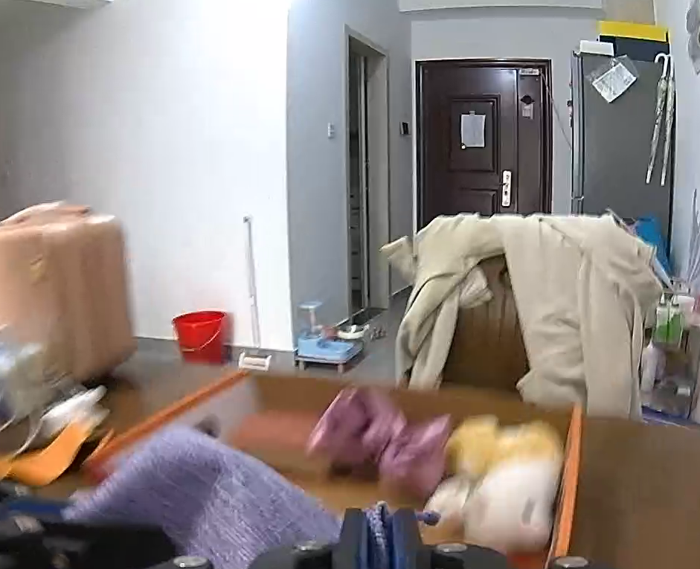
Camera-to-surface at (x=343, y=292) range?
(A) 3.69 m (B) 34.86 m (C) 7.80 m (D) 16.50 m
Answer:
A
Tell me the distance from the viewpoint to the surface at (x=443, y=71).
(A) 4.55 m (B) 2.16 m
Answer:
A
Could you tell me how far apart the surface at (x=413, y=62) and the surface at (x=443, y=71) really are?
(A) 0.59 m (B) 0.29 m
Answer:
B
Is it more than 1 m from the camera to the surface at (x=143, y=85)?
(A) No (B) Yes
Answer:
B
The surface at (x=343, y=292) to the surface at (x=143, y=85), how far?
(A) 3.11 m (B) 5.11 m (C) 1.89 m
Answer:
C
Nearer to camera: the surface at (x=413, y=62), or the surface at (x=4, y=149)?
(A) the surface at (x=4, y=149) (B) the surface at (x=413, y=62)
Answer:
A
